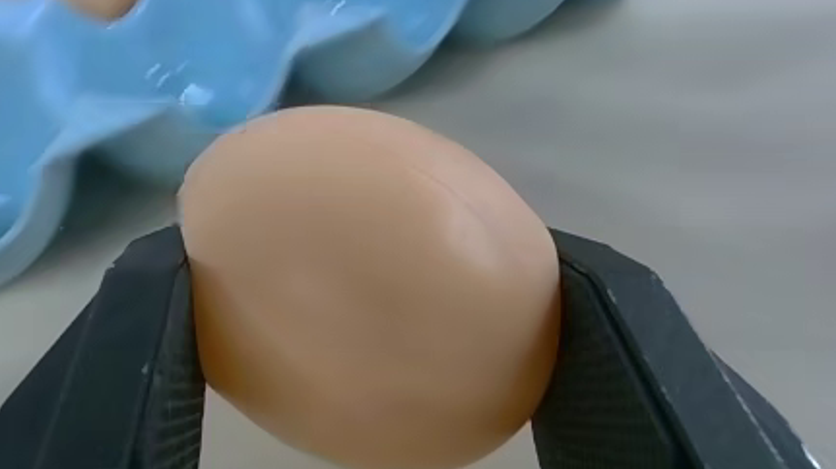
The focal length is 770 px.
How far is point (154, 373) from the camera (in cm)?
6.7
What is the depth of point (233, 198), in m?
0.084
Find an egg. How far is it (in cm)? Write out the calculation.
Location: (367, 285)
Edges: (194, 290), (559, 290)
Apparent size = 559 − 194 = 365 px
Actual size ≈ 3.9 cm
Depth = focal length × actual size ÷ apparent size = 770 × 3.9 ÷ 365 = 8.2 cm
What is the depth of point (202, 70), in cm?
16.8
